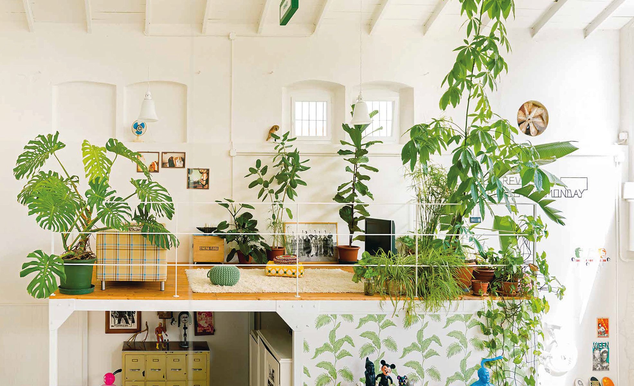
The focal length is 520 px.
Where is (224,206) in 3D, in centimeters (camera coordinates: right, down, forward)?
(-105, 15, 589)

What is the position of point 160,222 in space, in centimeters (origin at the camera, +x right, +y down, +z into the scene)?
(-184, 34, 608)

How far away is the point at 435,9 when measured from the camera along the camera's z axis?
592 centimetres

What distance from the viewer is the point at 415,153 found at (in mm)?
4055

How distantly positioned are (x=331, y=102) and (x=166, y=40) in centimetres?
209

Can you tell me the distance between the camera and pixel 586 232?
6.26 meters

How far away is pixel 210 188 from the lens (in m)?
6.12

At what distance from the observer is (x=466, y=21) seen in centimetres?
592

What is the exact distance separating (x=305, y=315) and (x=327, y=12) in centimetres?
358

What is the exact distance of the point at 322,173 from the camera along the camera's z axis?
6.23 metres

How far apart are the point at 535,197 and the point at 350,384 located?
2165mm

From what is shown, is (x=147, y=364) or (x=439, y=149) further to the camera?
(x=147, y=364)

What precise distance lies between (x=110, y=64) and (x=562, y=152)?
4.88 meters

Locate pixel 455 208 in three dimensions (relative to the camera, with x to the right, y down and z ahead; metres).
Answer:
(1.15, 0.13, 4.31)

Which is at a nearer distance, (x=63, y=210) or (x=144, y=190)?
(x=63, y=210)

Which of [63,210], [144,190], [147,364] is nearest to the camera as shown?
[63,210]

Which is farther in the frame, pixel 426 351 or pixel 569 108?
pixel 569 108

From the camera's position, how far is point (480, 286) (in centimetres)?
425

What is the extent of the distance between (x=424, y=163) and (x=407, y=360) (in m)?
1.58

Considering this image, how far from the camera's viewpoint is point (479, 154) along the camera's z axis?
404cm

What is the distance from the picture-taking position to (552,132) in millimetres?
6293

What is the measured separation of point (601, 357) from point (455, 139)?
3.91 metres

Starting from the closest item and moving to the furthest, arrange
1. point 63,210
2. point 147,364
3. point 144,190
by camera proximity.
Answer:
point 63,210
point 144,190
point 147,364
